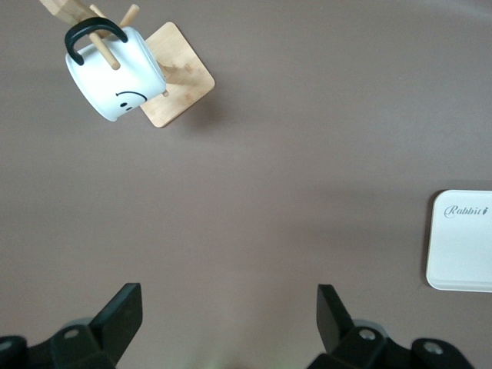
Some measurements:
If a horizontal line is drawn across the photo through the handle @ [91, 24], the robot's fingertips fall below it.
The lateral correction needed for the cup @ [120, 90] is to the left.
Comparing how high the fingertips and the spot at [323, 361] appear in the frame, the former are higher.
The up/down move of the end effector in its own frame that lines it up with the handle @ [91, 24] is 22 centimeters up.
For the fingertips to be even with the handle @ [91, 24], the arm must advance 16 centimeters.
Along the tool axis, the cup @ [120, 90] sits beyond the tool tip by 20 centimeters.
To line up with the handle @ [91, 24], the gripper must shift left.
